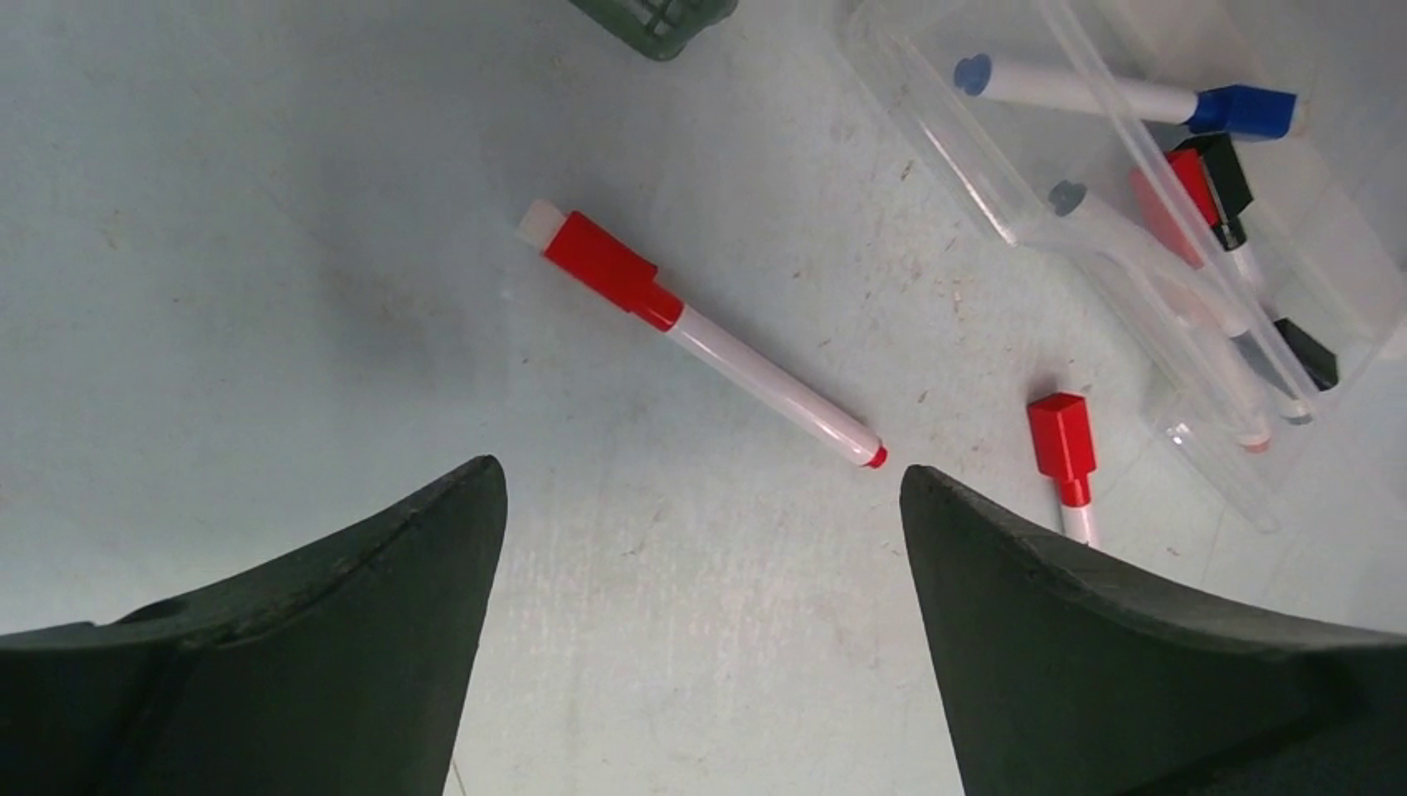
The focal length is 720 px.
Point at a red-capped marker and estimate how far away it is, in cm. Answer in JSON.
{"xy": [569, 239], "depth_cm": 15.4}
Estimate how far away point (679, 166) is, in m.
0.172
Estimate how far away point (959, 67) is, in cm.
17.9
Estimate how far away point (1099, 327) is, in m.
0.221
